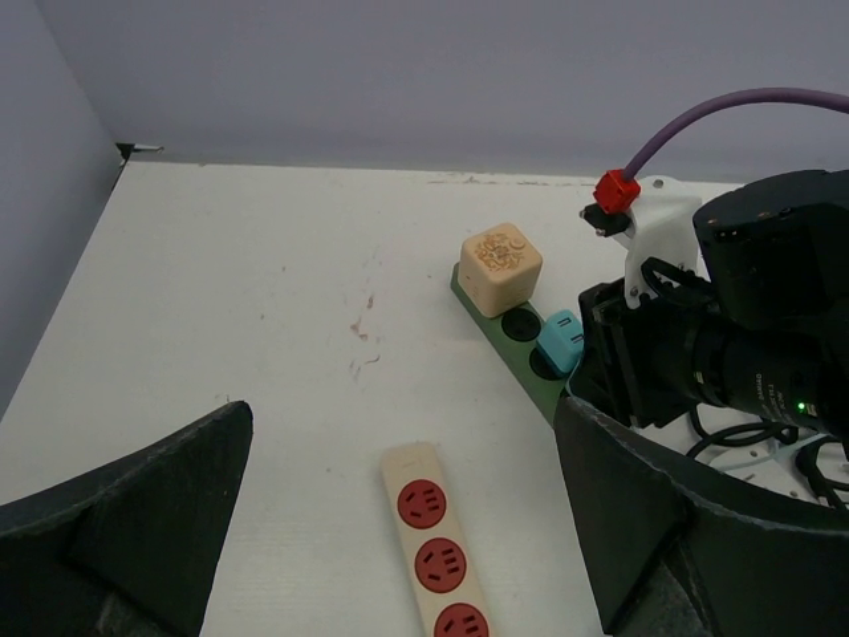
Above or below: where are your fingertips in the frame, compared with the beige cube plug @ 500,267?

below

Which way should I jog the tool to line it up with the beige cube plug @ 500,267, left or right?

right

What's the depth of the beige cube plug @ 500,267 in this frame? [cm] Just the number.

44.1

